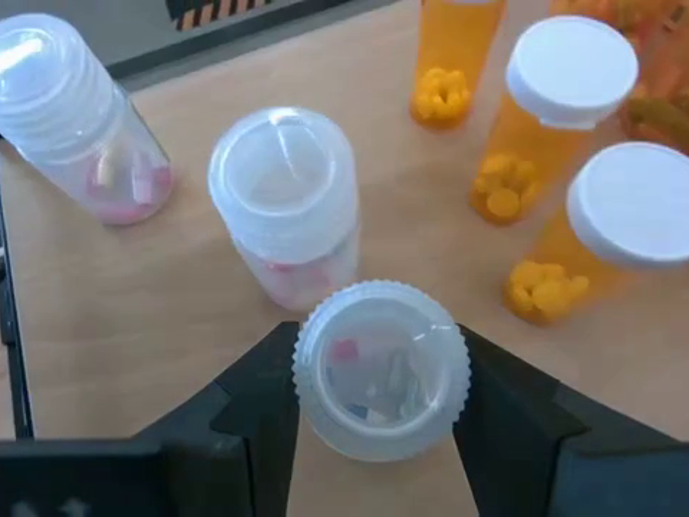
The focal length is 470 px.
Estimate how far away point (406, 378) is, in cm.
8.8
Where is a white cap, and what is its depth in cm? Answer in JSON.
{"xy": [573, 65], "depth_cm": 9.8}
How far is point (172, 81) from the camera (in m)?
0.184
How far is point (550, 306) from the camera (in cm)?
13.1
